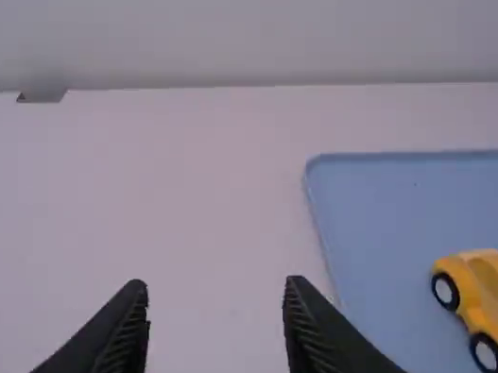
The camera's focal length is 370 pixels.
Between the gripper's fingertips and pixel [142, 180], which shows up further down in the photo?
The gripper's fingertips.

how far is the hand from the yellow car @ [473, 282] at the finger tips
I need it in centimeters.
25.8 centimeters.

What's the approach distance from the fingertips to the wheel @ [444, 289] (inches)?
5.9 inches.

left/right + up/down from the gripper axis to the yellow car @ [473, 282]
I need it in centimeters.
Right: 18.5 centimeters / down: 12.2 centimeters.

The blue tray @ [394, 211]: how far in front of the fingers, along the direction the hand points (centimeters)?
24.3 centimeters.

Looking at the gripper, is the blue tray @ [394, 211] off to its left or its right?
Right.

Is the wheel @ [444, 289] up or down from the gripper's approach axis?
Down.

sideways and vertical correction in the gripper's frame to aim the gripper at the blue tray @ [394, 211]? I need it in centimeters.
Right: 17.8 centimeters / down: 13.5 centimeters.

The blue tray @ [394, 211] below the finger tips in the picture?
No.

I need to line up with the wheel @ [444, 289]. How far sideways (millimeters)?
Right: 181 millimeters.

